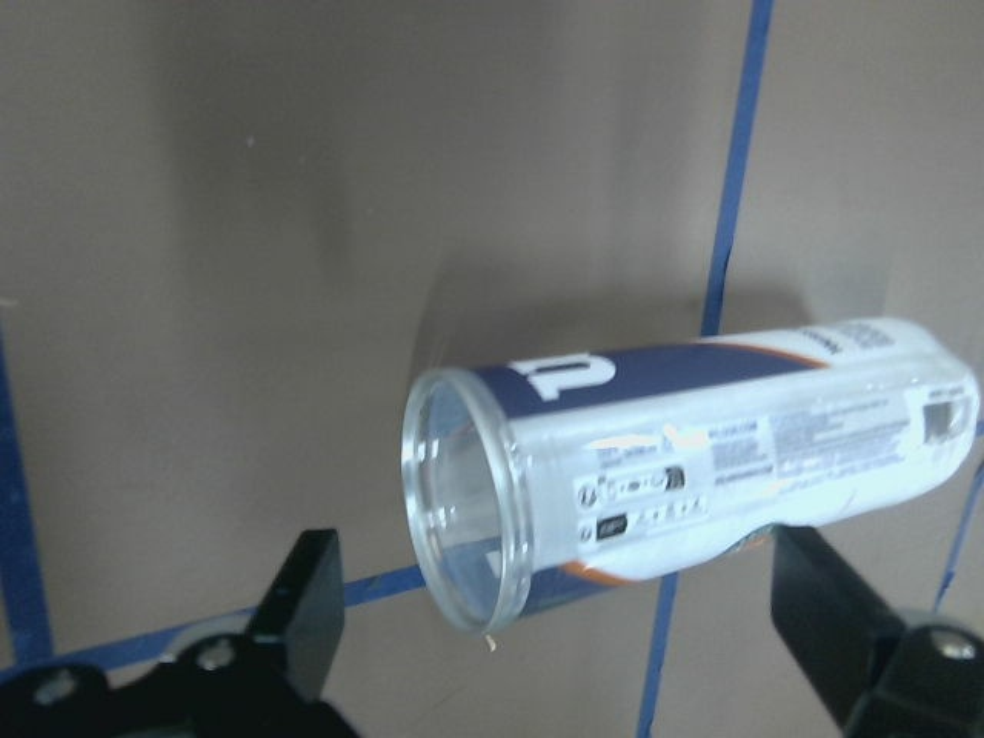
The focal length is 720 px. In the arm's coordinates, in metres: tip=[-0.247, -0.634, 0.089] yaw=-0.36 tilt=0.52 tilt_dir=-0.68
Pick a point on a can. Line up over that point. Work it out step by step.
Can: pixel (575, 475)
Spot straight below the gripper: (481, 468)
Offset right in the picture ≈ 0.025 m
Offset up in the picture ≈ -0.006 m
Picture right, in the arm's axes = (cos(yaw), sin(yaw)) = (cos(-0.36), sin(-0.36)) = (0.936, -0.352)
Picture up, in the arm's axes = (-sin(yaw), cos(yaw)) = (0.352, 0.936)
Move = offset right * picture right + offset up * picture up = 0.025 * (0.936, -0.352) + (-0.006) * (0.352, 0.936) = (0.021, -0.014) m
Target = tip + move = (-0.247, -0.634) + (0.021, -0.014) = (-0.226, -0.648) m
Distance to move = sqrt(0.021^2 + (-0.014)^2) = 0.025 m
Already lined up (within 0.02 m)? 0.025 >= 0.02, so no
